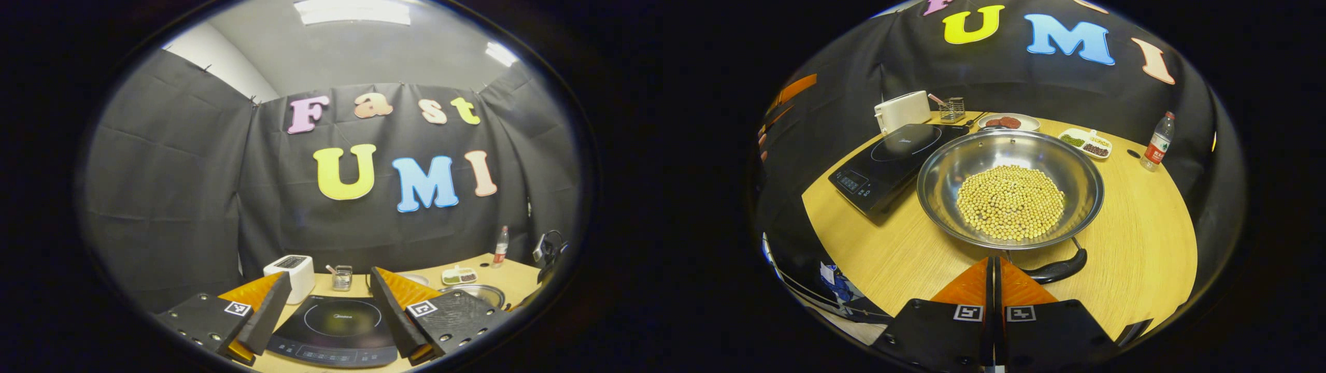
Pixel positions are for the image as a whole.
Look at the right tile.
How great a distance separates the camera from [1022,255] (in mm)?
208

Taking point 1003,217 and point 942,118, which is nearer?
point 1003,217

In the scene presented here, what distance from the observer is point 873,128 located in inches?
34.20

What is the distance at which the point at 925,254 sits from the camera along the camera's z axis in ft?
0.681

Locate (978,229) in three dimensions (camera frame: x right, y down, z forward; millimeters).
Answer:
(-26, 63, 232)

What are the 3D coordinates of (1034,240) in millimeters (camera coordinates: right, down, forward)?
(52, 77, 215)

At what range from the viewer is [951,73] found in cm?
60.8

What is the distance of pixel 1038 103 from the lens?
0.614 m

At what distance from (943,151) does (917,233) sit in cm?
16.2

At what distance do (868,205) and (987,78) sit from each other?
2.410ft

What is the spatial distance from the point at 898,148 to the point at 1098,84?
2.462ft

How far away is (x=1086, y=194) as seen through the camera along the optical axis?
223mm

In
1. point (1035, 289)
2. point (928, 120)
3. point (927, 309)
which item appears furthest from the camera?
point (928, 120)

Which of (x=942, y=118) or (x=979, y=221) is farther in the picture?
(x=942, y=118)

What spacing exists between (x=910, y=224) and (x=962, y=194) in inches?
4.18

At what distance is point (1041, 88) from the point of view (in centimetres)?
55.8

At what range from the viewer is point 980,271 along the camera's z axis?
4.65 inches
